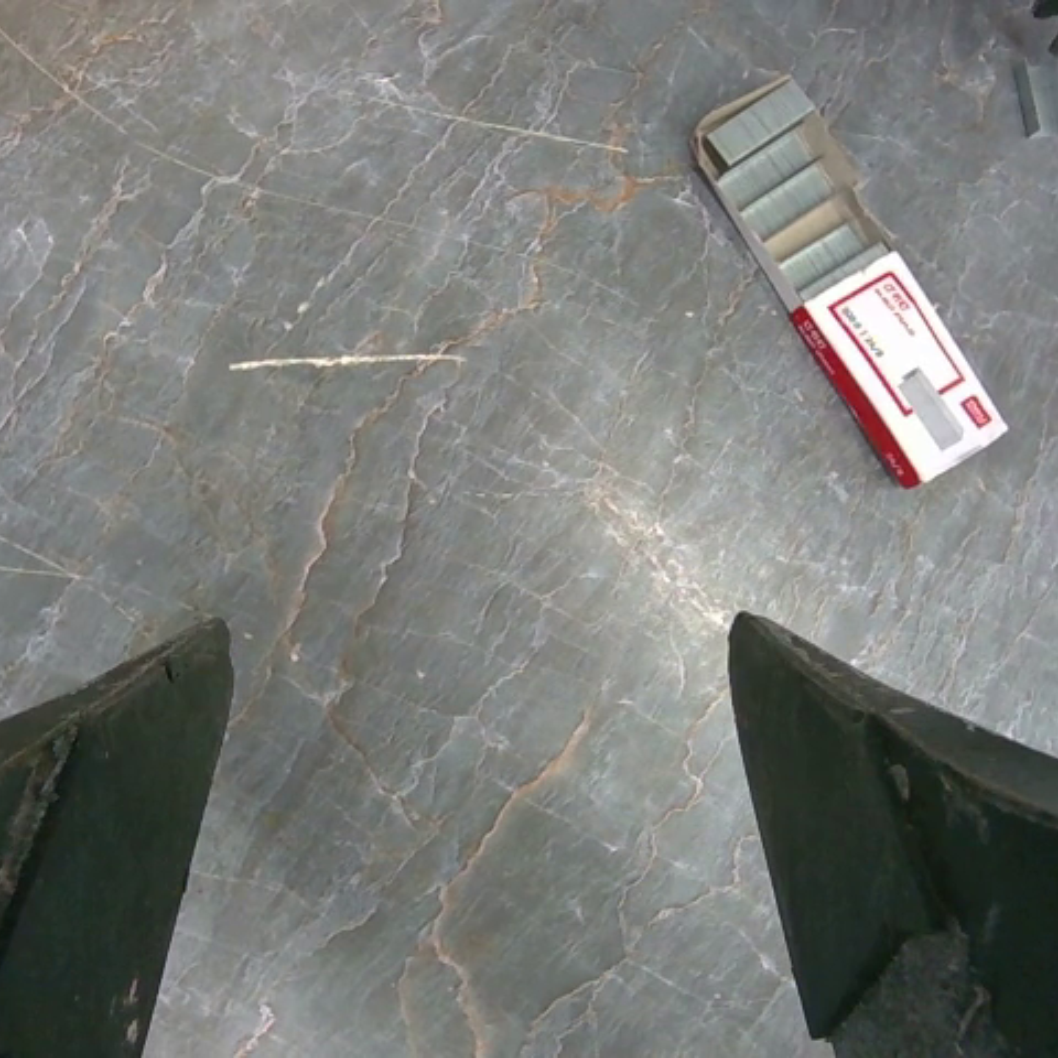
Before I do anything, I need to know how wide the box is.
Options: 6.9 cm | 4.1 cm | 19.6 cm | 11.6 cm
4.1 cm
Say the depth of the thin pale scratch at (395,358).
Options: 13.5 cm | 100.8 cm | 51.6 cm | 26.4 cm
26.4 cm
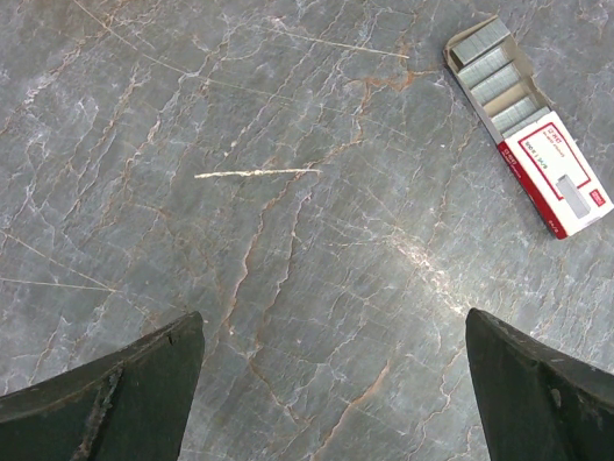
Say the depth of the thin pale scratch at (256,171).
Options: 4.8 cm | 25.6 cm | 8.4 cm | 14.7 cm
25.6 cm
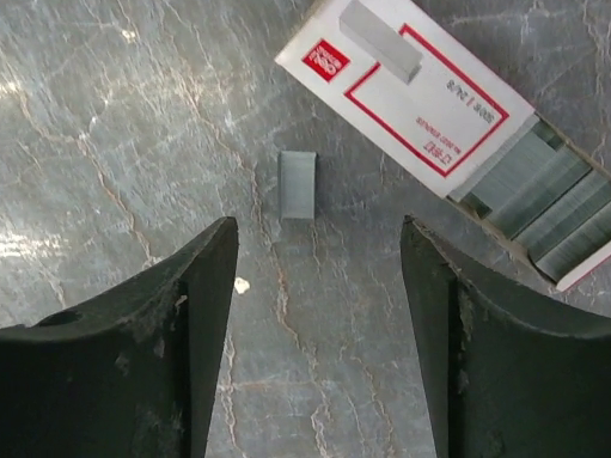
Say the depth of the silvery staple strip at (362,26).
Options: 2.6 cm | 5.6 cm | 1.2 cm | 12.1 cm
12.1 cm
